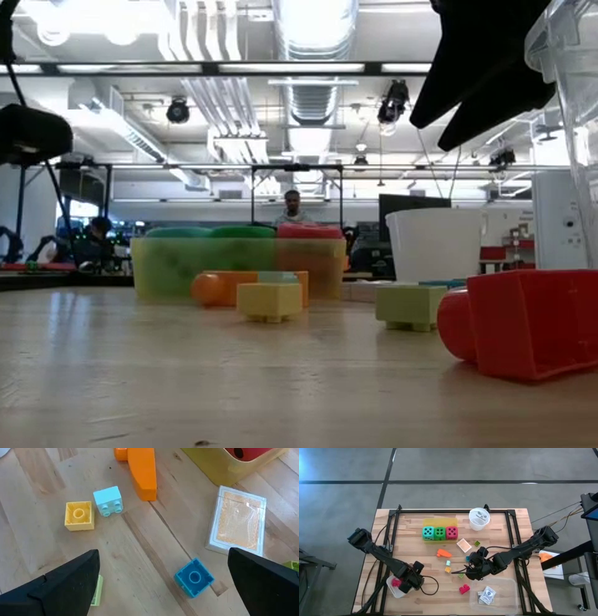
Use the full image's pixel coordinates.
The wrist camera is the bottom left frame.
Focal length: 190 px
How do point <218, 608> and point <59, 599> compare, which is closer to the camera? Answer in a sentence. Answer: In the comparison between point <218, 608> and point <59, 599>, the closer to the camera is point <59, 599>.
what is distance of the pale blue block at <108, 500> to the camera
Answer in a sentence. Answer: The distance from the camera to the pale blue block at <108, 500> comes out to 23.7 cm.
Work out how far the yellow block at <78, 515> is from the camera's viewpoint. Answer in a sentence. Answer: The camera sees the yellow block at <78, 515> at a depth of 24.5 cm.
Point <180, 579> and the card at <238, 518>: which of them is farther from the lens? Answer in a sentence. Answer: Out of point <180, 579> and the card at <238, 518>, the one further from the camera is the card at <238, 518>.
